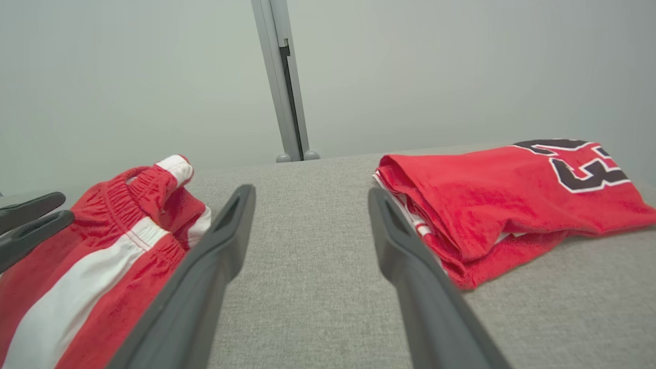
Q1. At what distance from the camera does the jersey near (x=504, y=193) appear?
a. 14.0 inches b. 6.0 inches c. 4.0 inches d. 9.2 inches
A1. d.

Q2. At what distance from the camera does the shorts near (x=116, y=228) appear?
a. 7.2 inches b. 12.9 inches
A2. a.

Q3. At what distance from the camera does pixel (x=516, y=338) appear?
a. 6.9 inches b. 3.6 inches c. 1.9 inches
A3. a.

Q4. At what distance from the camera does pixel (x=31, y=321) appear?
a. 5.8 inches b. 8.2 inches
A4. a.

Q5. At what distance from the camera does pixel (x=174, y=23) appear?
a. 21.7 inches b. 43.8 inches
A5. a.

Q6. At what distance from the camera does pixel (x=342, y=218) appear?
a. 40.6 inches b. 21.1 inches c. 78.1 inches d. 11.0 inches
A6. d.

